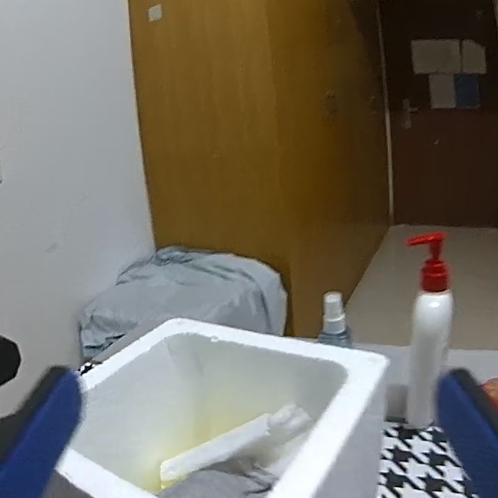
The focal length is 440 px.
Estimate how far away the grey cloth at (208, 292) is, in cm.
152.1
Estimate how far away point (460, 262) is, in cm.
282.7
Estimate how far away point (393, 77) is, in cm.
349.6
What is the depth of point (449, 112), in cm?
338.3
